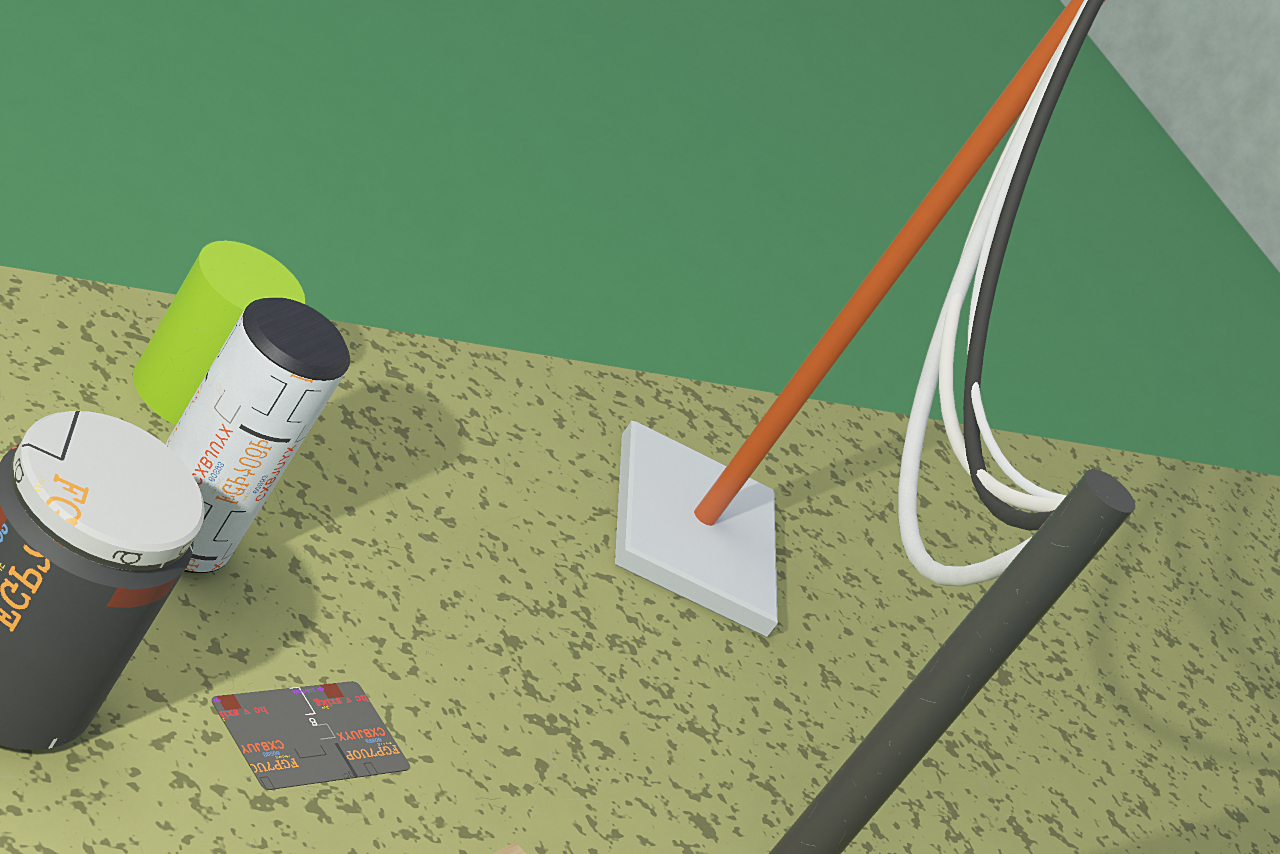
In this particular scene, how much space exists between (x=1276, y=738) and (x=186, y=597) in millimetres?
765

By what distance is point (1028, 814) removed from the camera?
1504 millimetres

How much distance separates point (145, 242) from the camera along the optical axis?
8.655 ft

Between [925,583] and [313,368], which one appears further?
[925,583]

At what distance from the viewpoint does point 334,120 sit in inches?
118.41

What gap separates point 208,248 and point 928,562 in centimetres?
39.5

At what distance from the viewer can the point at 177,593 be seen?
1266mm

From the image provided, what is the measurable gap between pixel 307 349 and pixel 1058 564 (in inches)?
13.87

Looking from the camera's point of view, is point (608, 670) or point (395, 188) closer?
point (608, 670)

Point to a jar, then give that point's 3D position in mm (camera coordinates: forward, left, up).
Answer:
(83, 565), at (1076, 218, -54)

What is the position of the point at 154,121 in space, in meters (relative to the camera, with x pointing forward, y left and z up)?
(2.810, 0.497, 0.313)

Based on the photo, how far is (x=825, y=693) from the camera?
1.487 meters

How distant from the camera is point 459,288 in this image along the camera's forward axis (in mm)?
2882

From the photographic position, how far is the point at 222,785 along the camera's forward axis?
46.73 inches

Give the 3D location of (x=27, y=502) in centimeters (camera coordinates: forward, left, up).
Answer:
(107.5, 24.0, -3.0)

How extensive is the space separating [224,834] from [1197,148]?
3.411 metres

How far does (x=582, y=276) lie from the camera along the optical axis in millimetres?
3041

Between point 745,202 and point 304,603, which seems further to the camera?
point 745,202
